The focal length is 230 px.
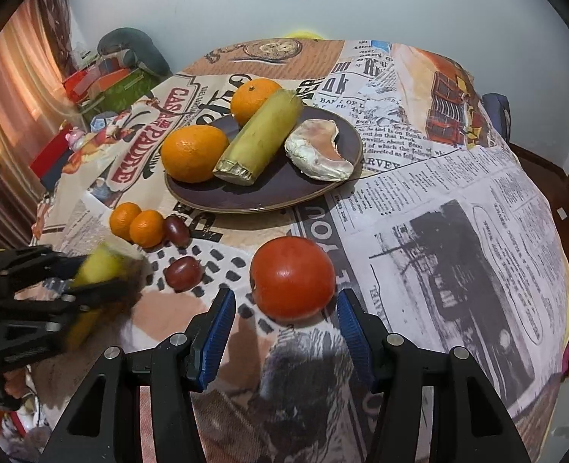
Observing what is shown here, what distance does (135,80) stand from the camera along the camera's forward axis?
3.366ft

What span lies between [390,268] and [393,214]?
0.046m

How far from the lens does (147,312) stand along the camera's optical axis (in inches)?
5.68

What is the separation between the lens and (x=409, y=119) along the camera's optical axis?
0.769ft

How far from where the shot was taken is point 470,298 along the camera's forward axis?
0.120 meters

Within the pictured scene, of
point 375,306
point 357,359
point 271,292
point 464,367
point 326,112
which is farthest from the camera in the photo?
point 326,112

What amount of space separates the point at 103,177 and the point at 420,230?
0.366 metres

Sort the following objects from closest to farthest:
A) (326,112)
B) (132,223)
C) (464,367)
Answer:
(464,367)
(132,223)
(326,112)

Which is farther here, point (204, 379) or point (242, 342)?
point (242, 342)

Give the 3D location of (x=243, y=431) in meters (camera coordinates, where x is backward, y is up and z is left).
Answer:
(-0.094, -0.111, 0.023)

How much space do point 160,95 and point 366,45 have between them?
438 millimetres

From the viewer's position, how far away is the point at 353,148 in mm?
195

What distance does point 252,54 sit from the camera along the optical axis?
395 millimetres

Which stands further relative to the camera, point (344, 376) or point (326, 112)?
point (326, 112)

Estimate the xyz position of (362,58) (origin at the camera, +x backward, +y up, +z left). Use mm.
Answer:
(-330, 322, -144)

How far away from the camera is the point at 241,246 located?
6.57 inches

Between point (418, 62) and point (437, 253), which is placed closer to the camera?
point (437, 253)

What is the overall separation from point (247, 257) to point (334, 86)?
289 mm

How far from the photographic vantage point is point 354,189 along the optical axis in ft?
0.612

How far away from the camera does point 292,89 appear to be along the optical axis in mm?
329

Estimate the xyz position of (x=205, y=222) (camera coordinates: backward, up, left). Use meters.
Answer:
(-0.188, 0.007, 0.066)

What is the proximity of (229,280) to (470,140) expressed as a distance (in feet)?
1.014

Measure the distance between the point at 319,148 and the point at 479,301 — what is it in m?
0.171
